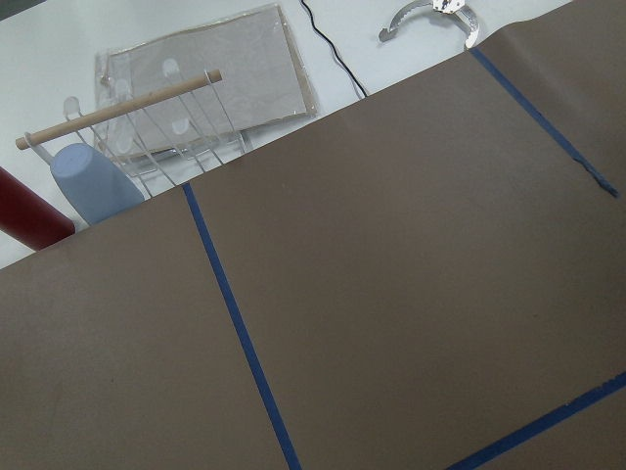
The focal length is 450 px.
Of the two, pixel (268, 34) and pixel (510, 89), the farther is pixel (268, 34).
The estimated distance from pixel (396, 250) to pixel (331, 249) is 3 inches.
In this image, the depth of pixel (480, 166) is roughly 20 inches.
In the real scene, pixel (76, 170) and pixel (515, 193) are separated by 19 inches, point to point.
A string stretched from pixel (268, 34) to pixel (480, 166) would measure 19 inches.
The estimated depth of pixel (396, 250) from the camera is 19 inches.
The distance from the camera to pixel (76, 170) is 20 inches.
